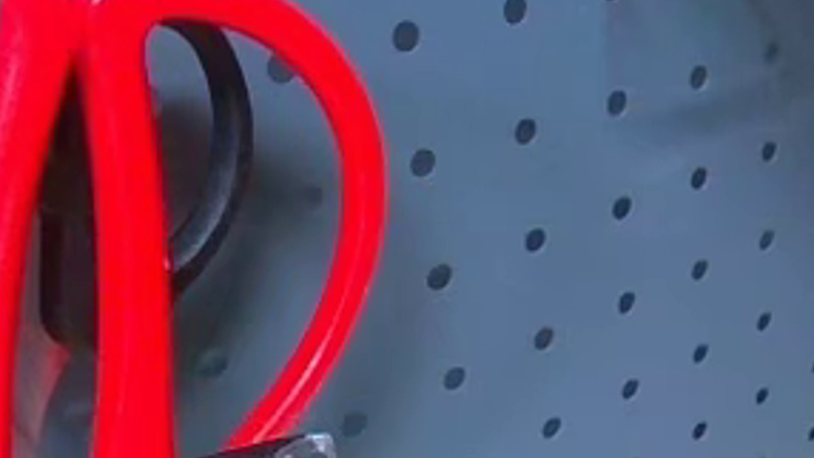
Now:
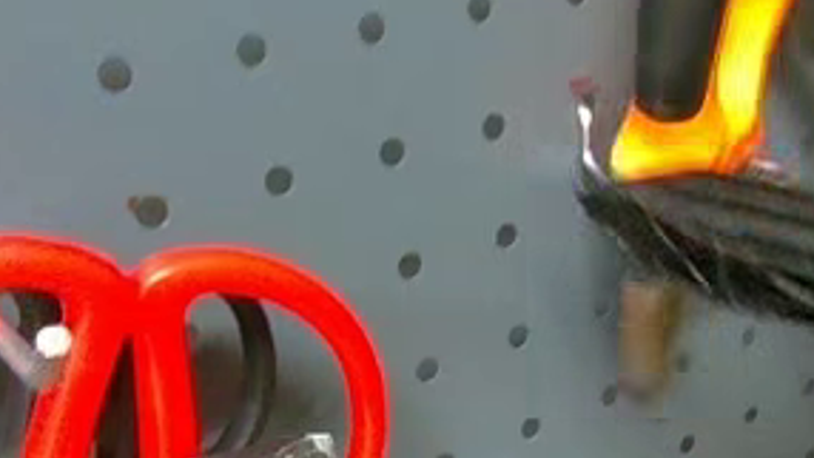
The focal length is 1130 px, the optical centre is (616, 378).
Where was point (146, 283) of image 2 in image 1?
out of view
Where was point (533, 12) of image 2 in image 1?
out of view
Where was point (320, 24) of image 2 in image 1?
out of view
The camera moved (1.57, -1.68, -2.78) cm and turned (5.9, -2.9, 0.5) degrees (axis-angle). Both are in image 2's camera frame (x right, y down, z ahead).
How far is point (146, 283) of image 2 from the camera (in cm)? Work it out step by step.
Match in image 1: out of view, so can't triangulate
Depth ≈ 17.1 cm
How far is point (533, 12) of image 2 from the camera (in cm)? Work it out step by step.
Match in image 1: out of view, so can't triangulate
Depth ≈ 23.9 cm
